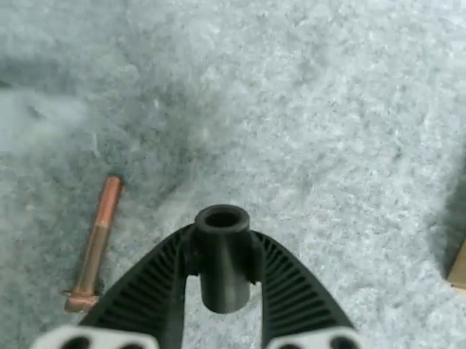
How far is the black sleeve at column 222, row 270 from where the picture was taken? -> Looks like 11.3 centimeters.
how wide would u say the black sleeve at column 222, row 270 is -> Probably around 2.4 centimeters.
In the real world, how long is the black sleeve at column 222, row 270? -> Somewhere around 4.0 centimeters.
